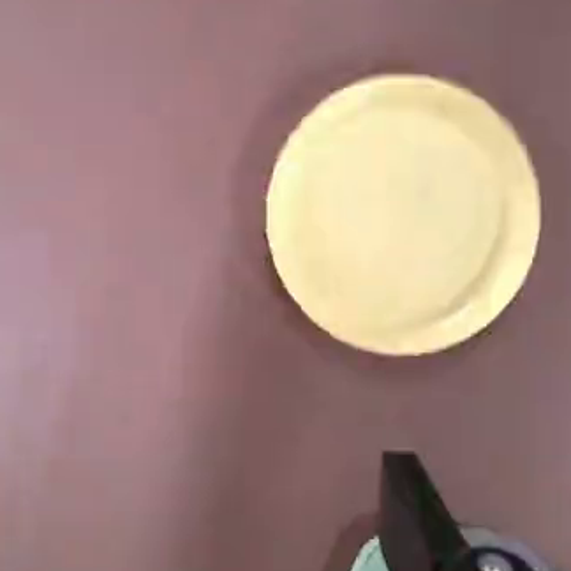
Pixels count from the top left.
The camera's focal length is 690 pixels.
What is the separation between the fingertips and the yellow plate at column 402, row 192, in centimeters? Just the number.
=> 35.3
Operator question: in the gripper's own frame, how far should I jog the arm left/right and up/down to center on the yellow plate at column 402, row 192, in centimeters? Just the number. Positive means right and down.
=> [12.9, -4.2]
